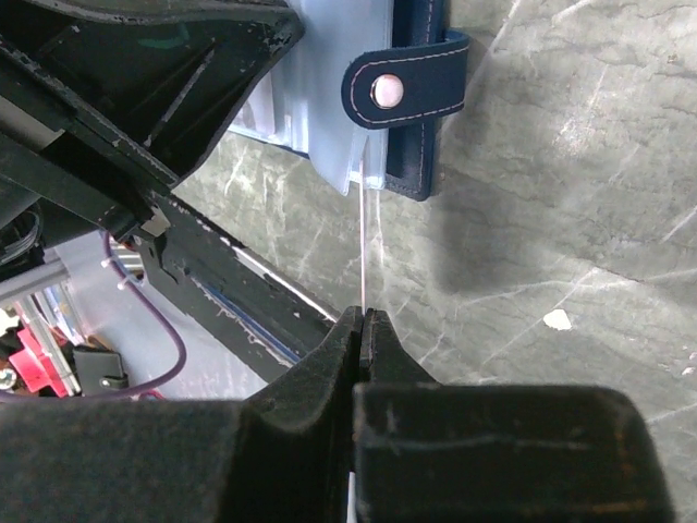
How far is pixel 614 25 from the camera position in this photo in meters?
0.118

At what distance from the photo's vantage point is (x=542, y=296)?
6.70 inches

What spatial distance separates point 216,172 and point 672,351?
0.844 feet

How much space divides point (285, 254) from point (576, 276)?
0.569ft

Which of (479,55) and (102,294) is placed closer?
(479,55)

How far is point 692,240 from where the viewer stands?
126 millimetres

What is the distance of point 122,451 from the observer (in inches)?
1.27

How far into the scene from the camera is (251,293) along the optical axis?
33.8 cm

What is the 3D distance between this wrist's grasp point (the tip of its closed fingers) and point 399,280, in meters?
0.077

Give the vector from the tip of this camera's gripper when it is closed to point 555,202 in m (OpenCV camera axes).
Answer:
(0.062, -0.038, 0.001)

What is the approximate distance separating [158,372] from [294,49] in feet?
1.765

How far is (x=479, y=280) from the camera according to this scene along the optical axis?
0.618 feet

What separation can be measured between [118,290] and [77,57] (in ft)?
1.629

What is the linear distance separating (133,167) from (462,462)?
16.3cm

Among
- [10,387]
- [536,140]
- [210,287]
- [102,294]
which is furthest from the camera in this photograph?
[10,387]

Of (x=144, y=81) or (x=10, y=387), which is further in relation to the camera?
(x=10, y=387)

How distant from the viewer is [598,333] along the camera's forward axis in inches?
6.31

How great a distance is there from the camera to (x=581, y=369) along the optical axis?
172mm

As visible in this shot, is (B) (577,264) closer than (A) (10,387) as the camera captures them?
Yes

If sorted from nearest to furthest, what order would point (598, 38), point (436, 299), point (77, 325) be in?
1. point (598, 38)
2. point (436, 299)
3. point (77, 325)

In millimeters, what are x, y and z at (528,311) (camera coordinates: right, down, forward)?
(70, 19, 177)

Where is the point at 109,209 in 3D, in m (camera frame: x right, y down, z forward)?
(-0.077, -0.017, 0.160)

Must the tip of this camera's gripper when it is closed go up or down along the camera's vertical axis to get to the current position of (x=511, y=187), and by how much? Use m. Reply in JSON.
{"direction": "up", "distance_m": 0.044}

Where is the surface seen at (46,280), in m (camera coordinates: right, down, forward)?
(-0.444, 0.028, 0.729)

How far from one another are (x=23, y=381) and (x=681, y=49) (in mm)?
1549

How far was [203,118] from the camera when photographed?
0.612 ft

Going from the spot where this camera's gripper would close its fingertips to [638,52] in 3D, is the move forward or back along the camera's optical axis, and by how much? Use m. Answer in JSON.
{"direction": "back", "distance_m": 0.033}
